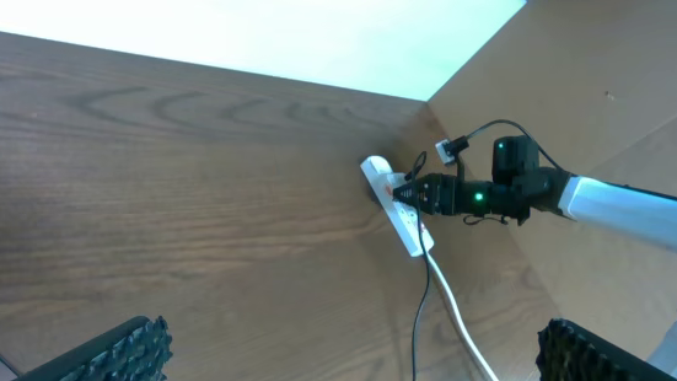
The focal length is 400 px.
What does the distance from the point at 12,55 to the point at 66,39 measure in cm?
7.3

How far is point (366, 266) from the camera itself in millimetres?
632

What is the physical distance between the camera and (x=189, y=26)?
0.599 meters

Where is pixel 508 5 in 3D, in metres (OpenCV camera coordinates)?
(0.399, -0.435, 0.928)

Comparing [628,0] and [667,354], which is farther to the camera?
[628,0]

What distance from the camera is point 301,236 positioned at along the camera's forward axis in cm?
58.6

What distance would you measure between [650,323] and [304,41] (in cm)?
91.3

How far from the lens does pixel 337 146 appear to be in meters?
0.764

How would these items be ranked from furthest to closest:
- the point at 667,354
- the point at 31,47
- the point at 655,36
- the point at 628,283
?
1. the point at 628,283
2. the point at 655,36
3. the point at 31,47
4. the point at 667,354

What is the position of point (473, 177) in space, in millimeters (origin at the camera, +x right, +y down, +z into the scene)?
(366, -35, 1067)

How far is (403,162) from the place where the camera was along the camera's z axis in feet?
2.890

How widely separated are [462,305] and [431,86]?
2.043 feet

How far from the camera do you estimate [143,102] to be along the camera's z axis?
551mm

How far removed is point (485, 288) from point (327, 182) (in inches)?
15.76

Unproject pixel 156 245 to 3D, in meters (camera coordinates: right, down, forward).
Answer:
(-0.202, 0.061, 0.450)

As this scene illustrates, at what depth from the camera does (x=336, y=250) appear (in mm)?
611

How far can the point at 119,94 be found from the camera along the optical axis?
535mm

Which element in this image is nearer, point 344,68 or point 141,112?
point 141,112

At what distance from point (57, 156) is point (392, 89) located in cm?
75.8

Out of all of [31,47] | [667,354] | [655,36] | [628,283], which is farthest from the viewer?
[628,283]

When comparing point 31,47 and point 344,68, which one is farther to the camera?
point 344,68

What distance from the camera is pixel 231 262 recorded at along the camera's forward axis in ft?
1.621

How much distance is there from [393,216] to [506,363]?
33.6 centimetres
